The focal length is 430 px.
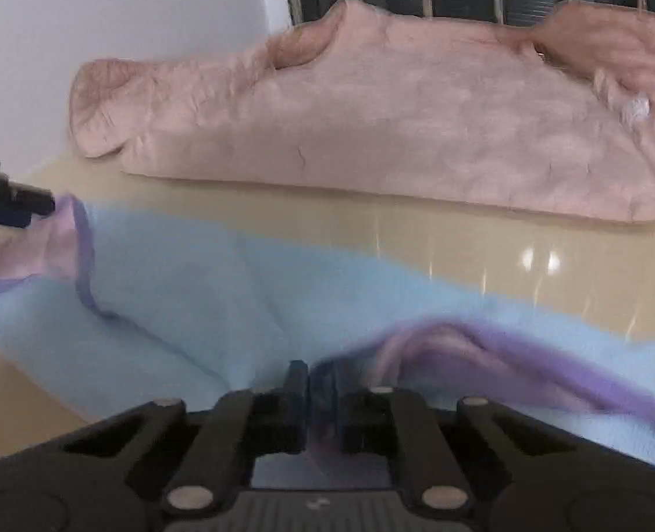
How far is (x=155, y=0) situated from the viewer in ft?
1.974

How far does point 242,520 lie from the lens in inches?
2.02

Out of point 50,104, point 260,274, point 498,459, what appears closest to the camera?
point 498,459

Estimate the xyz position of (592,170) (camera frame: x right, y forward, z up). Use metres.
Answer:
(0.206, 0.285, 0.075)

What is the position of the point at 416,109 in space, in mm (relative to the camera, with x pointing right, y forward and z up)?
(90, 411, 158)

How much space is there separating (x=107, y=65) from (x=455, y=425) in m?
0.677

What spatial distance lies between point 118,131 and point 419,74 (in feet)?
1.326

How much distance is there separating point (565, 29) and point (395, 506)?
2.117 ft

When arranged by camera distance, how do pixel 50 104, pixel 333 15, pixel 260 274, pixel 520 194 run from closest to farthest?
pixel 260 274
pixel 520 194
pixel 50 104
pixel 333 15

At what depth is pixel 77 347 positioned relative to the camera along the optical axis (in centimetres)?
20.6

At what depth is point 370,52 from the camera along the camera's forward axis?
2.114 ft

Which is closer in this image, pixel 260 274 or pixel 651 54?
pixel 260 274

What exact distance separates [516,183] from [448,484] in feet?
0.856

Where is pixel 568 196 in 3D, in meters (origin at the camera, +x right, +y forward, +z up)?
(0.162, 0.257, 0.047)

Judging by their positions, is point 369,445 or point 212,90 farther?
point 212,90

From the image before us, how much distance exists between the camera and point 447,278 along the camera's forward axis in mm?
220

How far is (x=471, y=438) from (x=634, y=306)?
0.562 ft

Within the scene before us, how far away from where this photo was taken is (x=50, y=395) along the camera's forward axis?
0.183 meters

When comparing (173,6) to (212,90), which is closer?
(212,90)

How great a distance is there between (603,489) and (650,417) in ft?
0.380

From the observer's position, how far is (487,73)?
51.2 cm

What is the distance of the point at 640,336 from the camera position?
0.169 meters

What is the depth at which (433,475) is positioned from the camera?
0.063m
